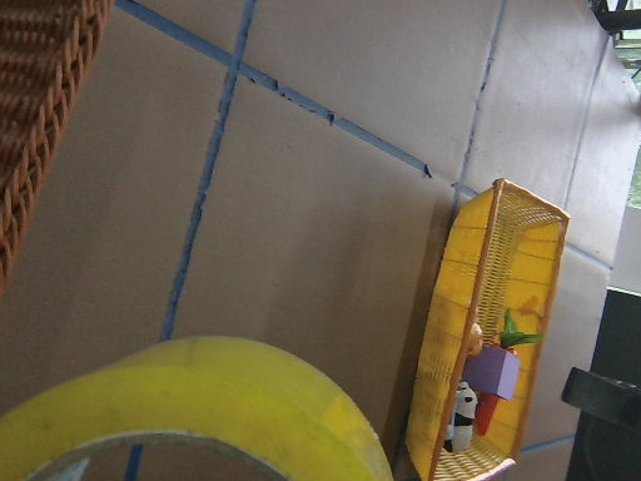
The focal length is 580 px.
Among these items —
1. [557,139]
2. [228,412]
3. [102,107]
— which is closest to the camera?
[228,412]

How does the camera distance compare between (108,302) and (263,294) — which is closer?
(108,302)

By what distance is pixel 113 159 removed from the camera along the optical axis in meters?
0.399

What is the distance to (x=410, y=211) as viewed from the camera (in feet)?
2.254

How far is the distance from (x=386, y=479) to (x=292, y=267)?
41.6cm

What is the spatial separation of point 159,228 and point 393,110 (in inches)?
12.02

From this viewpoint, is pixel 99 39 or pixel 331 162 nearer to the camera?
pixel 99 39

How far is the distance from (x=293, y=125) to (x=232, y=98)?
7.3 centimetres

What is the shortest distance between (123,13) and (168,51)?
0.040 m

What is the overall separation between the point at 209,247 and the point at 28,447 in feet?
1.138

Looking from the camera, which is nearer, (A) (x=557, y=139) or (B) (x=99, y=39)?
(B) (x=99, y=39)

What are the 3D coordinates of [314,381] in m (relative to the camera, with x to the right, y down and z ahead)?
(-0.001, 0.037, 0.154)

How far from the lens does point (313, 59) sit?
0.522m

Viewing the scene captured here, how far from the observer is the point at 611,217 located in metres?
1.314

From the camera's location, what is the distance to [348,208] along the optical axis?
0.600m

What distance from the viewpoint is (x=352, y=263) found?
620 millimetres

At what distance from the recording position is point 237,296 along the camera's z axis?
506mm

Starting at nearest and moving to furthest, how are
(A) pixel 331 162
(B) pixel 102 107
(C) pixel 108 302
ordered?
(B) pixel 102 107 → (C) pixel 108 302 → (A) pixel 331 162

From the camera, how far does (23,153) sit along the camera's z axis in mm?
292

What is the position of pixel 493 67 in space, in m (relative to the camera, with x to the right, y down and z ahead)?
(0.234, -0.234, 0.776)

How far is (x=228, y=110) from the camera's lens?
463 mm

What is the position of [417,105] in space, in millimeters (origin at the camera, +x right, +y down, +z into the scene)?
(111, -154, 659)

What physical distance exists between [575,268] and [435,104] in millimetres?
664
